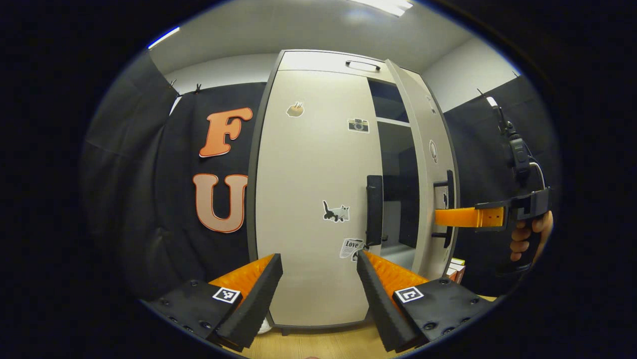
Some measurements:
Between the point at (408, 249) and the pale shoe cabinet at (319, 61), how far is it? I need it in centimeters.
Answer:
Somewhere around 83.7 cm.
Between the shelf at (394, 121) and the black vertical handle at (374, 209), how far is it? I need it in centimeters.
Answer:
Somewhere around 29.6 cm.
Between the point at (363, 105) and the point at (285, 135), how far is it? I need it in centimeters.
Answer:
Somewhere around 20.2 cm.
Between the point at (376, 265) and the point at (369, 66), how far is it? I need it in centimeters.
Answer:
Somewhere around 58.5 cm.
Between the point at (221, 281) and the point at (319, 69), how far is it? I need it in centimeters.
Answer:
Somewhere around 52.5 cm.
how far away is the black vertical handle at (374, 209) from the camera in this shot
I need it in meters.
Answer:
Roughly 0.262 m from the viewpoint.
